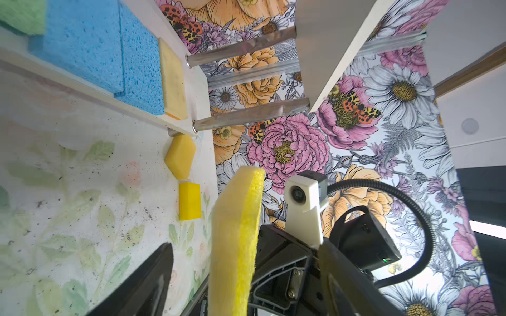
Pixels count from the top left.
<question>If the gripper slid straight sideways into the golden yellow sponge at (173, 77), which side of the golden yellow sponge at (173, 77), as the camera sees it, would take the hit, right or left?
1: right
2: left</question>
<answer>1: right</answer>
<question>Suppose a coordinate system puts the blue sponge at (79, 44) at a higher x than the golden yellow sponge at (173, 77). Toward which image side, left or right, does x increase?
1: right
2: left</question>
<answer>2: left</answer>
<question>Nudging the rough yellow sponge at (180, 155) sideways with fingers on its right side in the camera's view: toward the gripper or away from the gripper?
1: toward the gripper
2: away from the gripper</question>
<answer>2: away from the gripper</answer>
